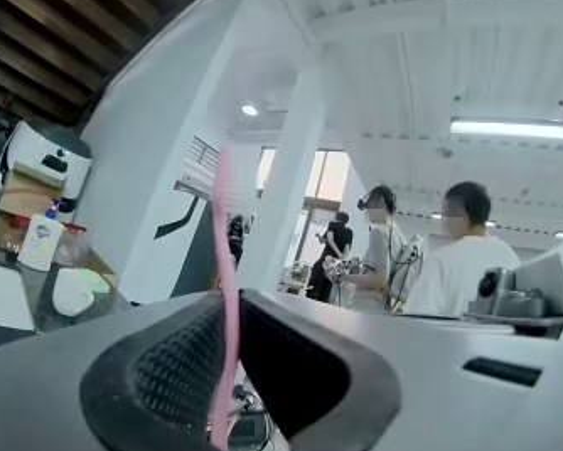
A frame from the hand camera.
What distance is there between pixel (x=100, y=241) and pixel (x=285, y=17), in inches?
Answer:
About 74.0 in, straight-line.
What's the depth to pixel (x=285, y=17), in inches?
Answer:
It's about 55.1 in away.
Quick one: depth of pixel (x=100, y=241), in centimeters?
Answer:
Maybe 118.0 cm.
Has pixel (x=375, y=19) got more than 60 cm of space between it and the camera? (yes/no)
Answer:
yes
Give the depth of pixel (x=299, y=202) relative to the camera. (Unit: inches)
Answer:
72.1 in from the camera.
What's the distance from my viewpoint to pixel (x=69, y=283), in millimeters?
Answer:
I'd estimate 405 mm.
